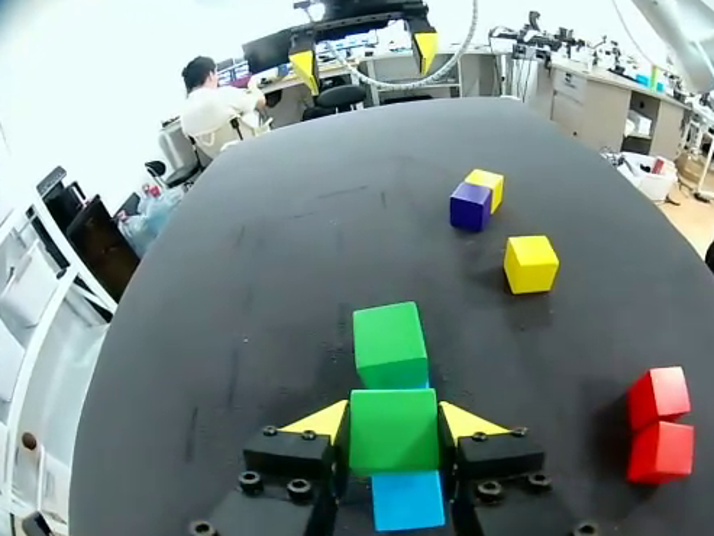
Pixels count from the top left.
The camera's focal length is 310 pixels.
1. Need to know if point (358, 341) is further from the camera than the green cube @ (394, 429).
yep
2. For point (413, 42) and point (529, 80), whose distance to the camera is larger?
point (529, 80)
3. Okay, point (648, 316) versus point (286, 446): which one's closer to the camera?
point (286, 446)
4. I want to know how far point (648, 316) is from the green cube @ (394, 429). Roughly is fine. Write numbers in words.
two hundred twenty millimetres
5. Compute the norm of the vector from point (244, 403) to point (286, 446). Roughly is fine. Write numbers in words.
one hundred thirty millimetres
